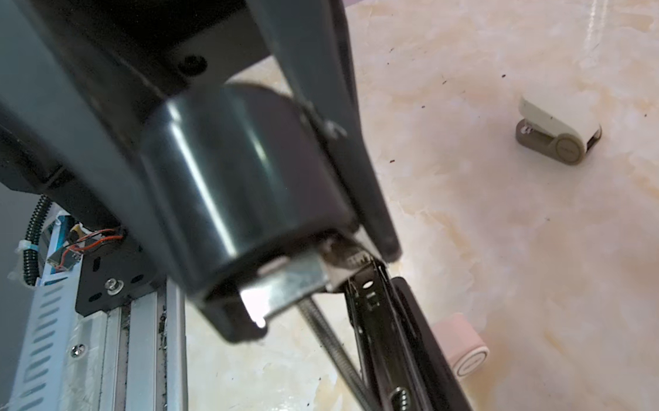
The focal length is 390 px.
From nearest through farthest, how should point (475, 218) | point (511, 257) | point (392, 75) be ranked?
point (511, 257) < point (475, 218) < point (392, 75)

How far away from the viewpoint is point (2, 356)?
359 millimetres

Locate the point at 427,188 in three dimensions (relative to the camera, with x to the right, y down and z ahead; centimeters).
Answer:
(8.2, -1.3, 32.2)

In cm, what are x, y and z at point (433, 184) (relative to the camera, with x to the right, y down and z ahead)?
(8.8, -1.6, 32.3)

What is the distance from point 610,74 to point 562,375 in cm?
27.7

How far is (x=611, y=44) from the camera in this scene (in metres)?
0.359

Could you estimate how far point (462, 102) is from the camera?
14.78 inches

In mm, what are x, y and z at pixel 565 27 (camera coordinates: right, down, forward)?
(249, -176, 398)

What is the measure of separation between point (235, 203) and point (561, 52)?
0.427m

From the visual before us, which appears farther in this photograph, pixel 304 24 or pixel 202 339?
pixel 202 339

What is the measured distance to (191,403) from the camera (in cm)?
27.5

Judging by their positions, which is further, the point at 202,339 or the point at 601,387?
the point at 202,339

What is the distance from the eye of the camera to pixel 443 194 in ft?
1.026

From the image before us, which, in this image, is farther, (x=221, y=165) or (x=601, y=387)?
(x=601, y=387)

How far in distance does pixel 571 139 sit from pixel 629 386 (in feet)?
0.554

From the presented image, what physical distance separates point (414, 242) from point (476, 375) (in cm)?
10.6

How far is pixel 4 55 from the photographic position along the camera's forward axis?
72mm

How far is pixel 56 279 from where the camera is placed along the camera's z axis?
1.312ft

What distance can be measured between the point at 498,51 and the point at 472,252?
0.242 meters

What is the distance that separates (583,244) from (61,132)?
10.85 inches

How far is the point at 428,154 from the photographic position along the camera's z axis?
1.138ft

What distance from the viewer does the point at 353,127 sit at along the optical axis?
2.77 inches

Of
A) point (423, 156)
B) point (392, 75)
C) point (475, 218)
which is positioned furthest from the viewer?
point (392, 75)
